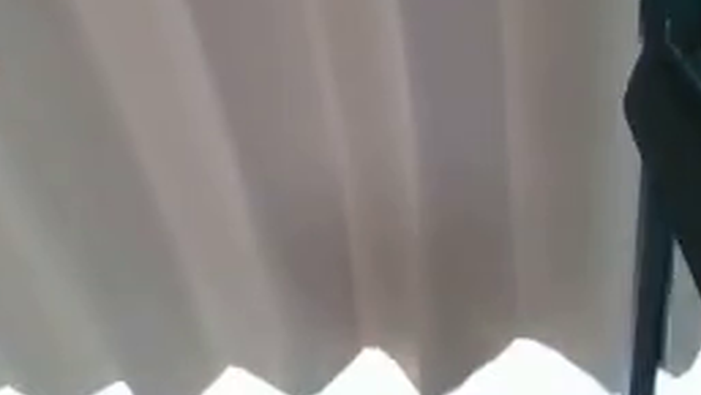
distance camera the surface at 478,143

about 79.2 cm

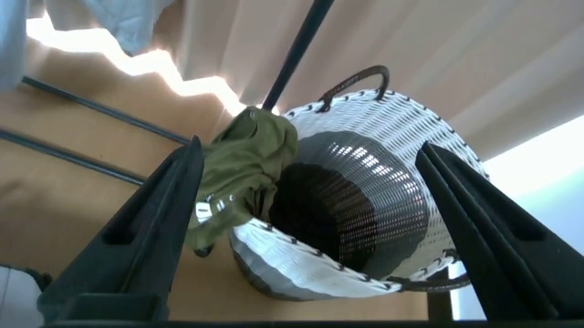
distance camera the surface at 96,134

about 71.5 cm

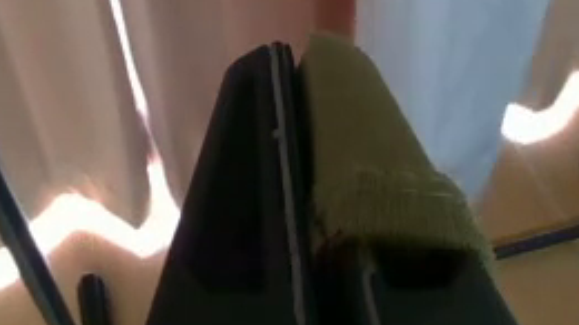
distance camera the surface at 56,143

about 84.3 cm

